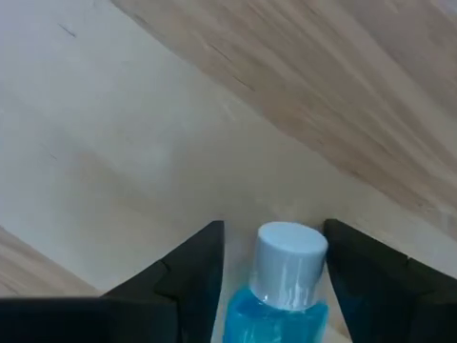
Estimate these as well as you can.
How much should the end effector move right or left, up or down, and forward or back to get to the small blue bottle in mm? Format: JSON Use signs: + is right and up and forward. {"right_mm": -1, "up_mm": -21, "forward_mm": -18}
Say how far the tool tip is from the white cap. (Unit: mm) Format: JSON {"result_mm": 14}
